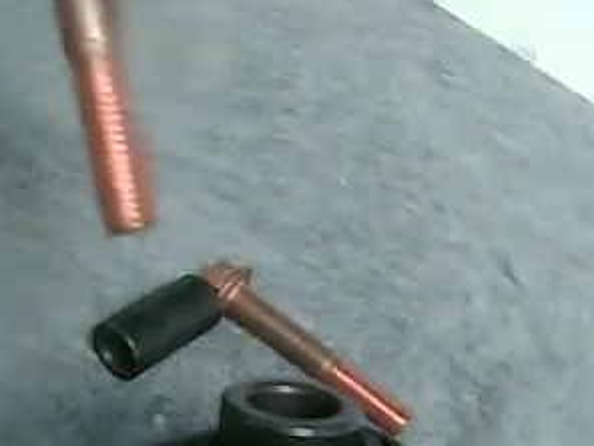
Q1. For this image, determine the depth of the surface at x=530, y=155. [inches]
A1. around 16.0 in

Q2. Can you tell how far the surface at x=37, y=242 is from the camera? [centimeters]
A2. around 27.2 cm

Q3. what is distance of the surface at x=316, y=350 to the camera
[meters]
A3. around 0.264 m

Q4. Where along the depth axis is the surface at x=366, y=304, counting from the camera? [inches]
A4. around 11.7 in

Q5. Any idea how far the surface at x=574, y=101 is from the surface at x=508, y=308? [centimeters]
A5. around 17.9 cm

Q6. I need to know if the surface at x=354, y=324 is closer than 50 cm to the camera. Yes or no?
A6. yes

